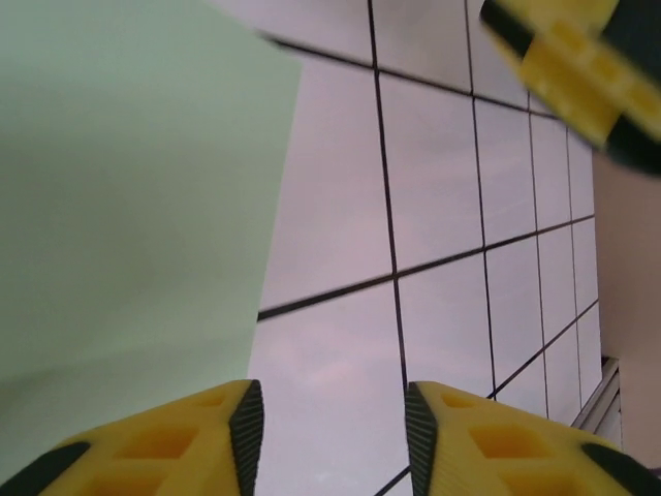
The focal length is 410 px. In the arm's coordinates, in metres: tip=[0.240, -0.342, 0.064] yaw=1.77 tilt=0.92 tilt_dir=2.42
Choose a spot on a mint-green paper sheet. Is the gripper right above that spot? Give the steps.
Mint-green paper sheet: pixel (148, 109)
Going straight down, the gripper lands at: (209, 360)
Error right in the picture ~ -0.022 m
Error up in the picture ~ 0.077 m
Picture right, in the arm's axes = (cos(yaw), sin(yaw)) = (cos(1.77), sin(1.77)) = (-0.198, 0.980)
Picture up, in the arm's axes = (-sin(yaw), cos(yaw)) = (-0.980, -0.198)
Move = error right * picture right + error up * picture up = -0.022 * (-0.198, 0.980) + 0.077 * (-0.980, -0.198) = (-0.071, -0.037) m
Target = tip + move = (0.240, -0.342) + (-0.071, -0.037) = (0.169, -0.379) m
Distance to move = sqrt((-0.071)**2 + (-0.037)**2) = 0.080 m
Lined up (within 0.02 m)? 0.080 >= 0.02, so no
